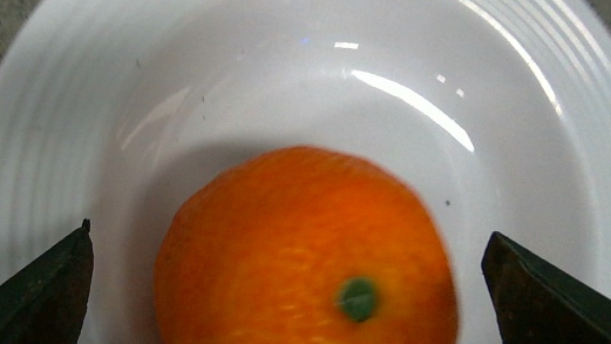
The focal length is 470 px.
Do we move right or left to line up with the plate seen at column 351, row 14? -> right
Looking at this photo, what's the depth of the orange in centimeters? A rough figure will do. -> 8 cm
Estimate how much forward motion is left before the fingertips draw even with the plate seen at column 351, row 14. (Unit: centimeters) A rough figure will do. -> 8 cm
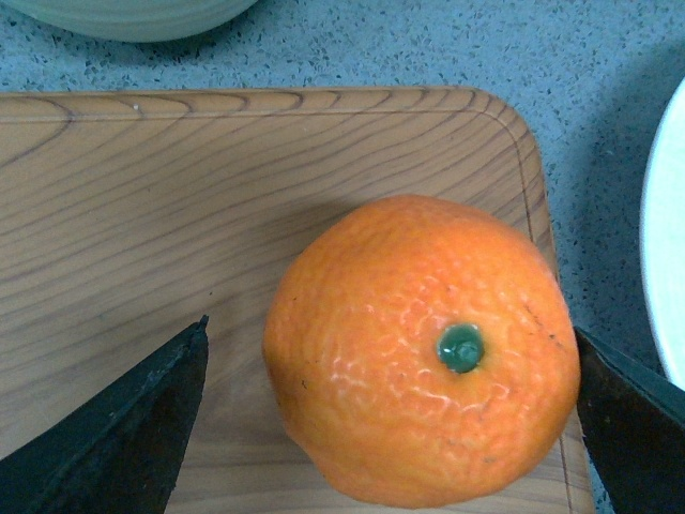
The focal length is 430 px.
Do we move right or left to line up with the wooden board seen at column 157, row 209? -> left
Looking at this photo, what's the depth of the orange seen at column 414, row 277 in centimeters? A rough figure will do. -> 8 cm
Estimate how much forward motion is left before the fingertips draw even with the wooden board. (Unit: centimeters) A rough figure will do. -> 5 cm
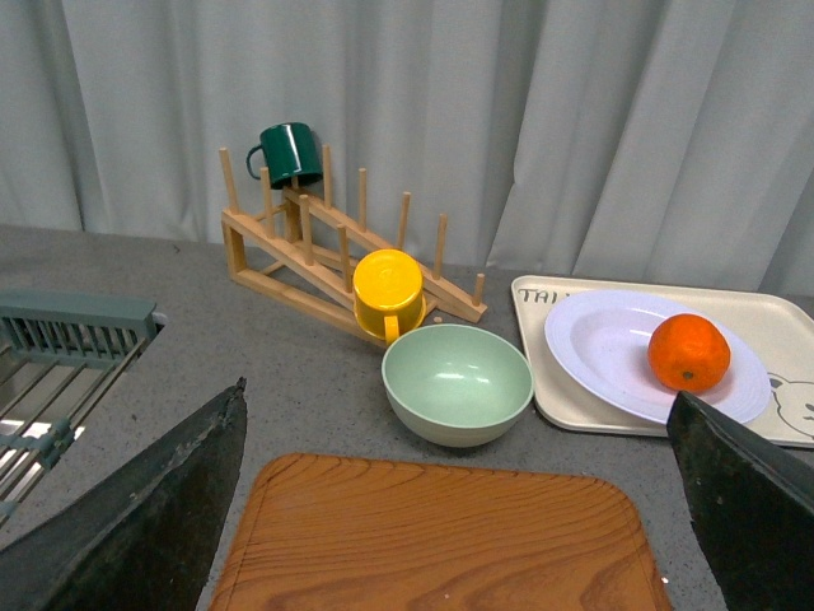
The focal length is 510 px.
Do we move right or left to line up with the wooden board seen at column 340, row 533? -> left
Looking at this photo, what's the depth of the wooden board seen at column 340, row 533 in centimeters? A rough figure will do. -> 37 cm
